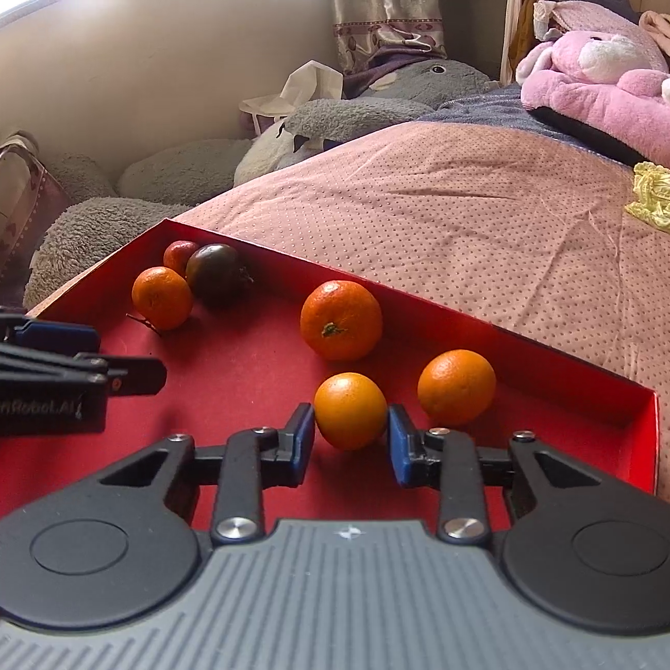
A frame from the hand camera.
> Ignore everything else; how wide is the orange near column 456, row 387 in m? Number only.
0.035
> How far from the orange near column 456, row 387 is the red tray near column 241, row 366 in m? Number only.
0.112
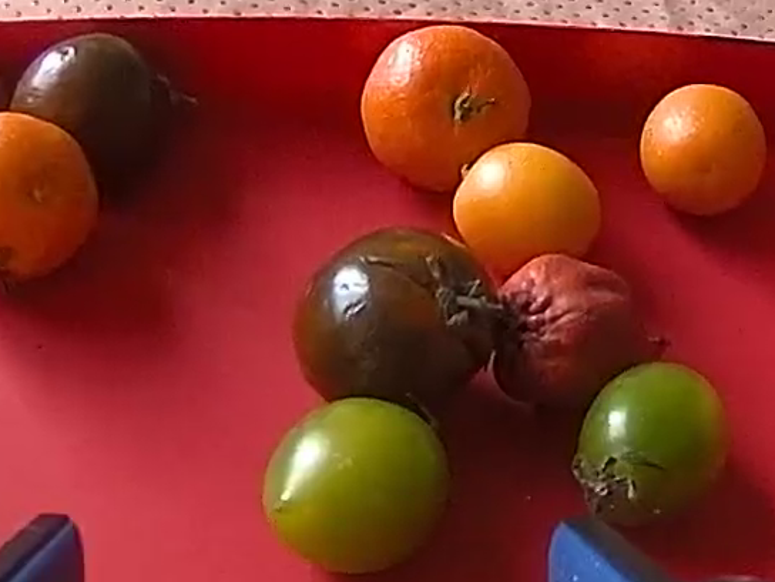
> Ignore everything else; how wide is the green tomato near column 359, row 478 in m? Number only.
0.030
